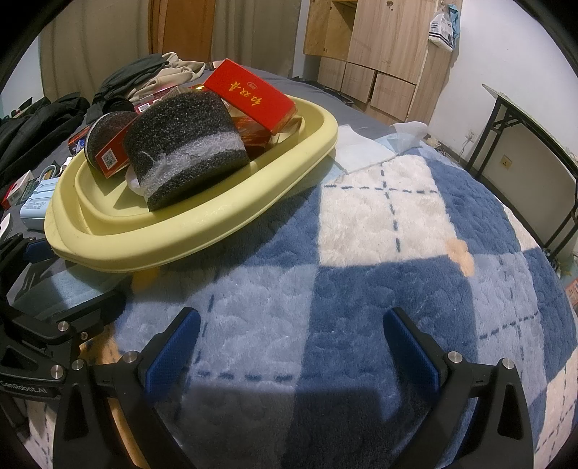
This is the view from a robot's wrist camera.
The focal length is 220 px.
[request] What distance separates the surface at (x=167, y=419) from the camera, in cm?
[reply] Around 7.3 cm
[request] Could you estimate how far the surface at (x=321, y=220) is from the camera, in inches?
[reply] Around 5.9 in
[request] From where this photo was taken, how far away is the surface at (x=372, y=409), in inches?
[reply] Around 3.1 in
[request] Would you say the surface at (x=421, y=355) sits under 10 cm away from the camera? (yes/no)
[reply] Yes
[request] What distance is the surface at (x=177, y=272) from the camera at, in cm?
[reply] Around 12.5 cm
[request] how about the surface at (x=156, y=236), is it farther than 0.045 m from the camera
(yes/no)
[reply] Yes
